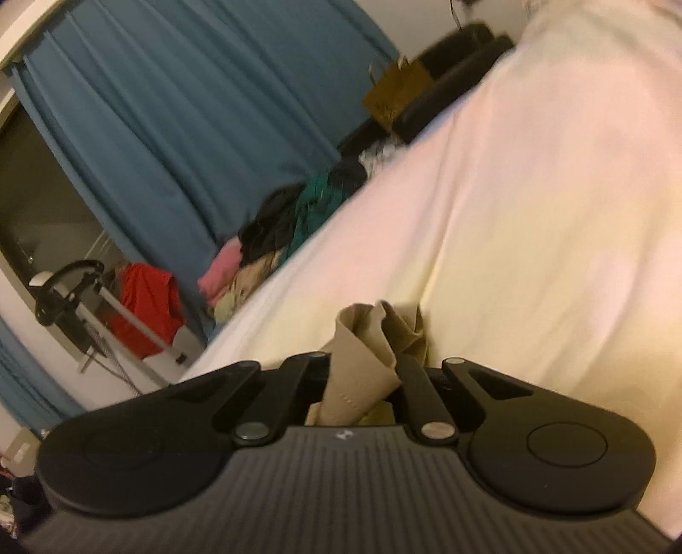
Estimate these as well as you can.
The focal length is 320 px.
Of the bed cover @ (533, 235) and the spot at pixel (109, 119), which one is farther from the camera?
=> the spot at pixel (109, 119)
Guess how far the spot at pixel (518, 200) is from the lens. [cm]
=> about 16.6 centimeters
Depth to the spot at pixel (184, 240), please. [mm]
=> about 1173 millimeters
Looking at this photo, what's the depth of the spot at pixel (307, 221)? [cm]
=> about 95.9 centimeters
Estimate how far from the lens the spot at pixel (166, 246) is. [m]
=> about 1.150 meters
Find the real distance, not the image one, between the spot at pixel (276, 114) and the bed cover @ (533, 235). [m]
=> about 1.367 meters
